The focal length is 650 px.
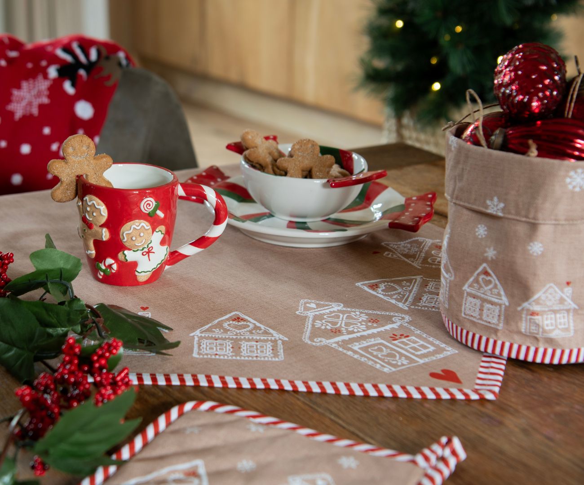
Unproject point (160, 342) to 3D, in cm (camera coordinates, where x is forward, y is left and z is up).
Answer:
(51, 10, -8)

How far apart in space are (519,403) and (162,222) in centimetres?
35

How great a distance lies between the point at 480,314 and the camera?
1.74ft

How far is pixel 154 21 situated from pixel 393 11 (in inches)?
106

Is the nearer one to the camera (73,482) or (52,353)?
(73,482)

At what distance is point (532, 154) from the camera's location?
480 millimetres

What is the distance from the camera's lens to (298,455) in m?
0.40

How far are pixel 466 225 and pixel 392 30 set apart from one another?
6.08ft

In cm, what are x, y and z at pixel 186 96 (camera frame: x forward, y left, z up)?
(464, 75, 104)

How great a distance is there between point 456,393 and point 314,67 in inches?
124

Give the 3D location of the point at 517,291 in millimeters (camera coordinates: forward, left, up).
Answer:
(509, -176, -38)

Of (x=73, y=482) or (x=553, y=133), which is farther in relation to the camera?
(x=553, y=133)

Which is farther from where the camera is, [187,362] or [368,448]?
[187,362]

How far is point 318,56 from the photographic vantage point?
11.2ft

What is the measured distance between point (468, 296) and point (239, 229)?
0.34m

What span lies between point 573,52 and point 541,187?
7.97 feet

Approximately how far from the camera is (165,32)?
14.4ft

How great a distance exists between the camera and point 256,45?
3762 mm

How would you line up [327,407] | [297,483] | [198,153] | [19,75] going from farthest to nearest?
[198,153]
[19,75]
[327,407]
[297,483]

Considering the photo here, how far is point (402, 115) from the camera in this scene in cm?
231

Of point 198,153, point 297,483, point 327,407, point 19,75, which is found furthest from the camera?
point 198,153

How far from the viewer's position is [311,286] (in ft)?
2.16

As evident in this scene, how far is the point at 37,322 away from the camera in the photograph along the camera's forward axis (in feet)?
1.59
